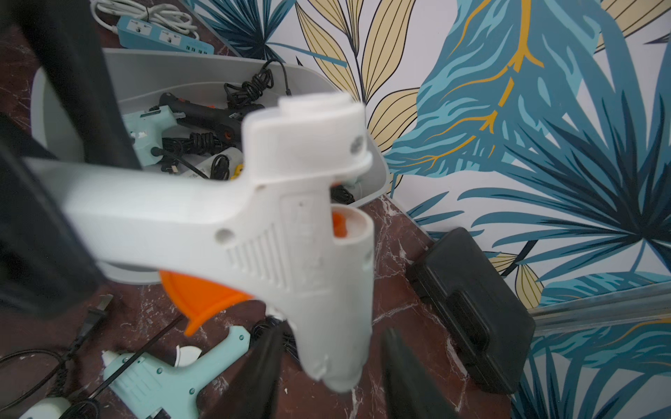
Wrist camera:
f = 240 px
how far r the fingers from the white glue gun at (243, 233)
About 6.2 centimeters.

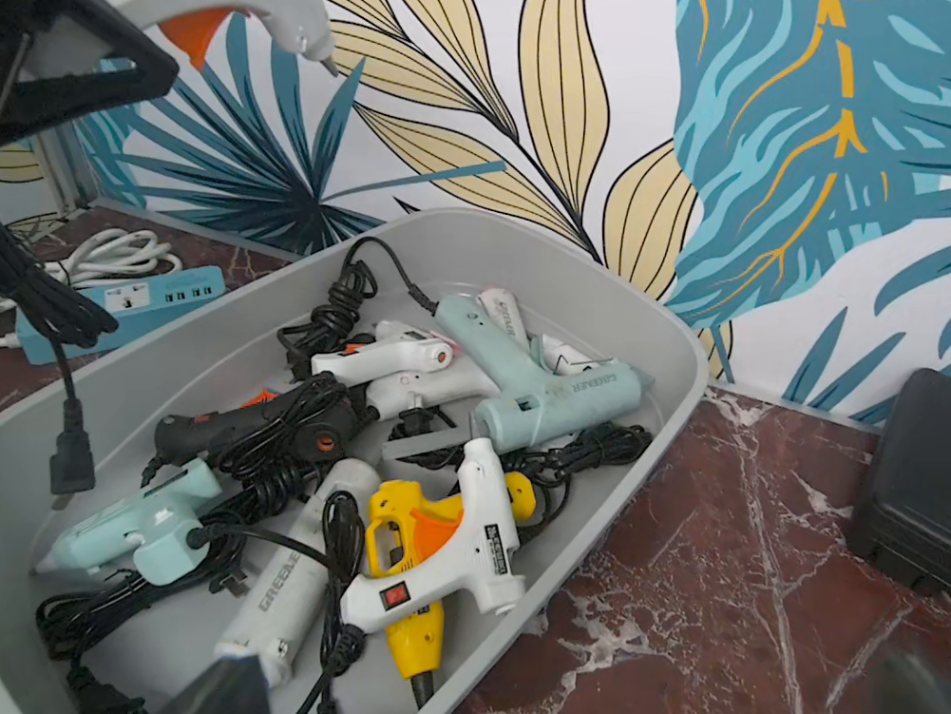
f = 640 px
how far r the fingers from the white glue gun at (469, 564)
About 30.8 centimeters.

